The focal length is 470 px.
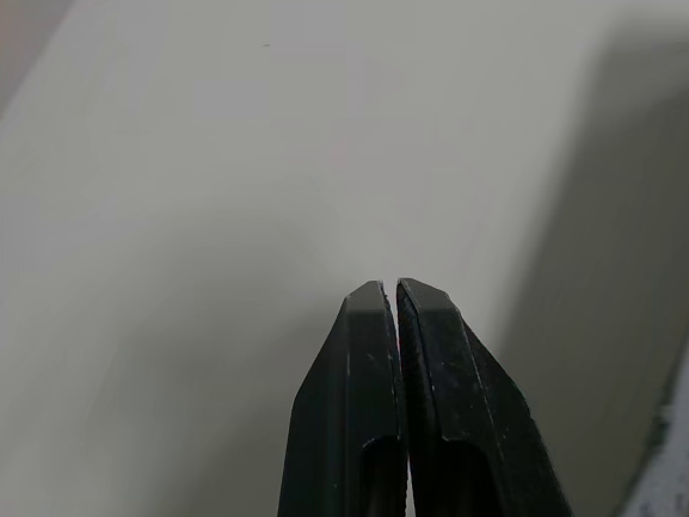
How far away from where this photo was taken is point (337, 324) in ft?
0.265

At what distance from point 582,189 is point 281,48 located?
0.442 feet

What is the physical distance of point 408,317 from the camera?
0.081m

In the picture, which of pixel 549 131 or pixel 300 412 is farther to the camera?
pixel 549 131

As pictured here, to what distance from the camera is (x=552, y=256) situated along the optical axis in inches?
5.32

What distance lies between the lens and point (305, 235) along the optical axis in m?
0.168

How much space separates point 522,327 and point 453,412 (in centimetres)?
7.7

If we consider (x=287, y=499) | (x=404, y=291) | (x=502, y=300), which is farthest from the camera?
(x=502, y=300)

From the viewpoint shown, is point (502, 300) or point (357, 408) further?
point (502, 300)

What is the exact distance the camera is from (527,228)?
14.1 cm

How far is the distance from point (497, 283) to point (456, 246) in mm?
17

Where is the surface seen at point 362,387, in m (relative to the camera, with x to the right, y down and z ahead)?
(0.002, 0.018, 0.066)

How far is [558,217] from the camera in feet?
0.455

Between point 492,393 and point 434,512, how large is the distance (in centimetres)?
1.8

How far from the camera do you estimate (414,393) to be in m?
0.071

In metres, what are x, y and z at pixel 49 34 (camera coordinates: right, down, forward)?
(-0.174, -0.133, 0.276)

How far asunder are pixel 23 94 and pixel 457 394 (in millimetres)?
305

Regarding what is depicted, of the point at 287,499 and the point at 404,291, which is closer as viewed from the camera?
the point at 287,499

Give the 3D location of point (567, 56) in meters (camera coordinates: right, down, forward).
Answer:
(0.073, -0.066, 0.153)

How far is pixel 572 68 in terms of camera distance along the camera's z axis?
0.498 ft

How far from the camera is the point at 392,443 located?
60mm

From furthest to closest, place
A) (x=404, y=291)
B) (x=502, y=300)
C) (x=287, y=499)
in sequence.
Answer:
(x=502, y=300), (x=404, y=291), (x=287, y=499)
